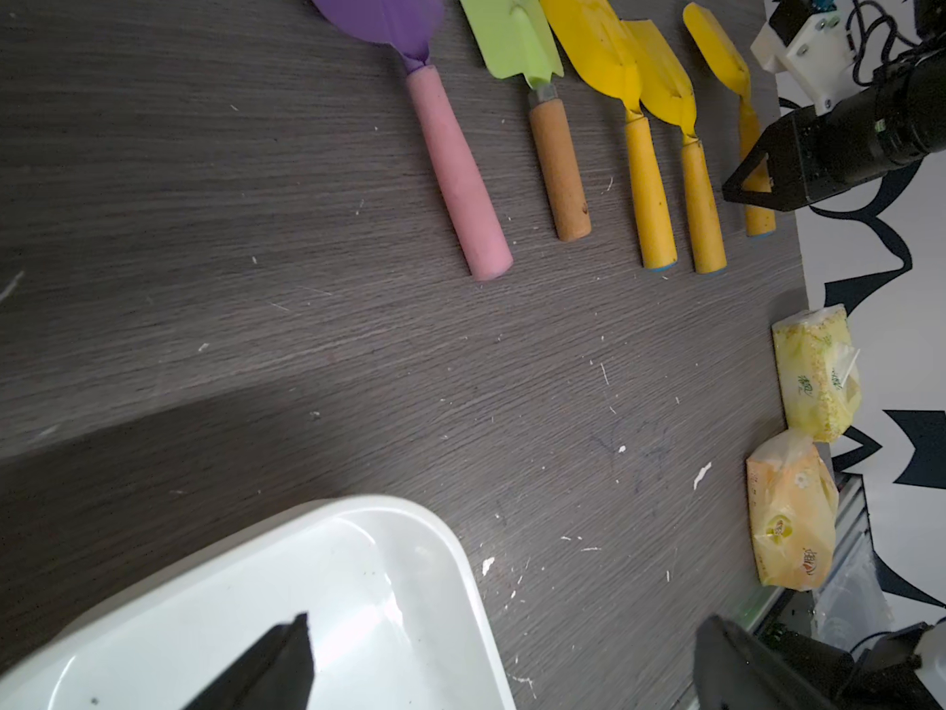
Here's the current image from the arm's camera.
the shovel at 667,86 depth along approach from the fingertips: 36.8cm.
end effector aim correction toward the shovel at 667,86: 14.1cm to the right; 13.0cm up.
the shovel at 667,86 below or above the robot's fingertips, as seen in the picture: Above.
